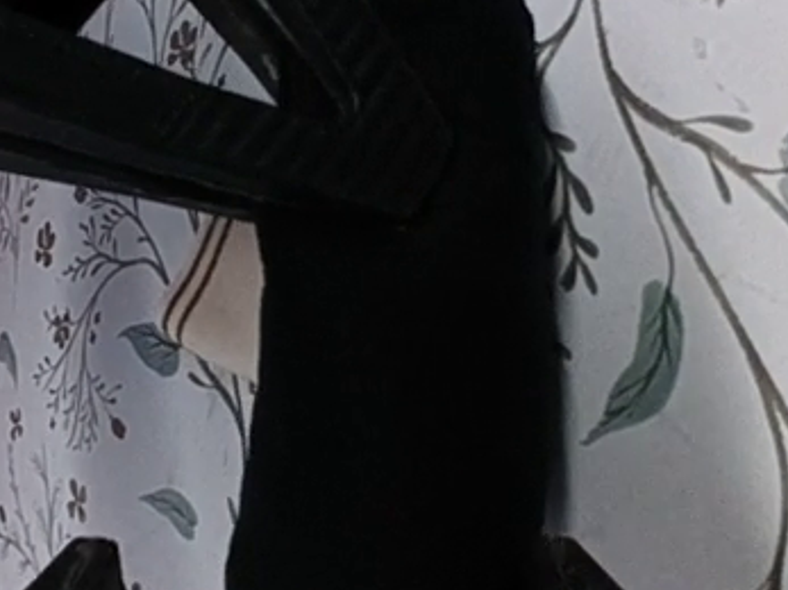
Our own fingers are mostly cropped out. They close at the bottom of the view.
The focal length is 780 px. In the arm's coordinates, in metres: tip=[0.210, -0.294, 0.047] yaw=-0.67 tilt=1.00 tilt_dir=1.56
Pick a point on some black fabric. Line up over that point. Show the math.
Black fabric: at (405, 418)
Where the gripper would land: (335, 575)
Offset right in the picture ≈ 0.007 m
Offset up in the picture ≈ 0.021 m
Picture right, in the arm's axes = (cos(yaw), sin(yaw)) = (cos(-0.67), sin(-0.67)) = (0.784, -0.621)
Picture up, in the arm's axes = (-sin(yaw), cos(yaw)) = (0.621, 0.784)
Move = offset right × picture right + offset up × picture up = 0.007 × (0.784, -0.621) + 0.021 × (0.621, 0.784) = (0.019, 0.012) m
Target = tip + move = (0.210, -0.294) + (0.019, 0.012) = (0.229, -0.282) m
Distance to move = √(0.019² + 0.012²) = 0.022 m
Already lined up (within 0.02 m)? 0.022 ≥ 0.02, so no
